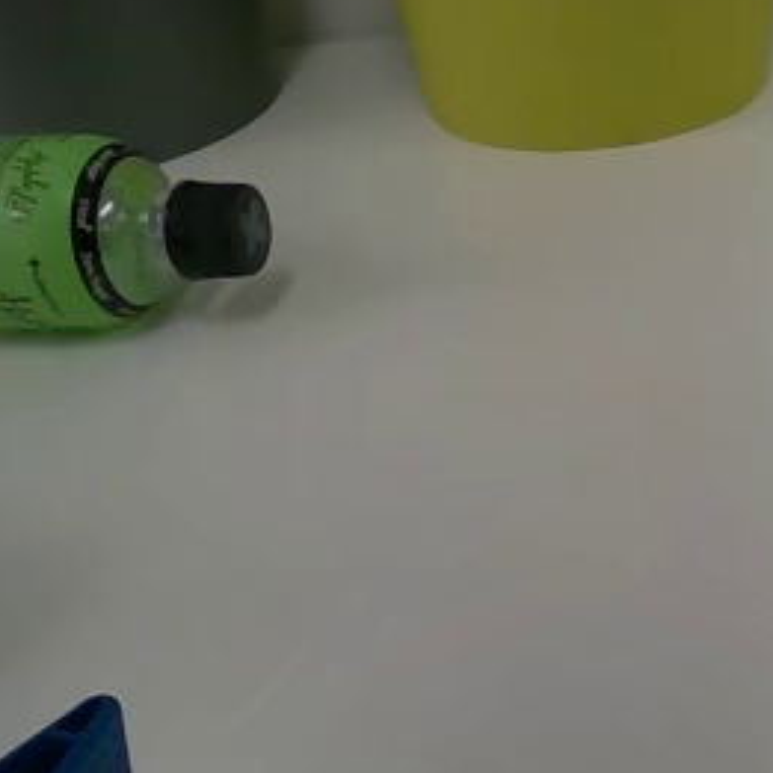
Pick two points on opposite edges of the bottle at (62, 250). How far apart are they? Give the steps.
Physical span: about 6.4 cm
Endpoints: (62, 134), (62, 333)
Span in the image = 333 - 134 = 199 px
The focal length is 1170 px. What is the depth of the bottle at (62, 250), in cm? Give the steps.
Depth = focal length * physical span / span in the image = 1170 * 6.4 / 199 = 37.6 cm
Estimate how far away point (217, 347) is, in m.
0.374
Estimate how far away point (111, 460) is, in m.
0.327
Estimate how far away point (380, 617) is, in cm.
26.5
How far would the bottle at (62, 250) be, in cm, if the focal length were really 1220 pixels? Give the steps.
Depth = focal length * physical span / span in the image = 1220 * 6.4 / 199 = 39.2 cm
